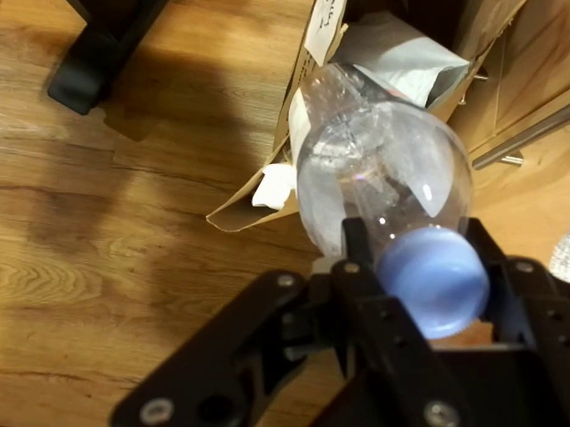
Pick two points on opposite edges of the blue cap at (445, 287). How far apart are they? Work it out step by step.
True size ~ 3.4 cm
Endpoints: (401, 237), (473, 320)
Apparent size = sqrt((473 - 401)**2 + (320 - 237)**2) = 110 px
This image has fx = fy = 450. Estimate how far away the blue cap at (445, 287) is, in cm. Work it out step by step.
Depth = focal length * true size / apparent size = 450 * 3.4 / 110 = 13.9 cm
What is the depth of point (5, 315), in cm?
80.2
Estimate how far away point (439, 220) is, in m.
0.168
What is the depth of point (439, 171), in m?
0.175
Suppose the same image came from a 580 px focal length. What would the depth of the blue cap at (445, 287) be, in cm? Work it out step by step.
Depth = focal length * true size / apparent size = 580 * 3.4 / 110 = 17.9 cm
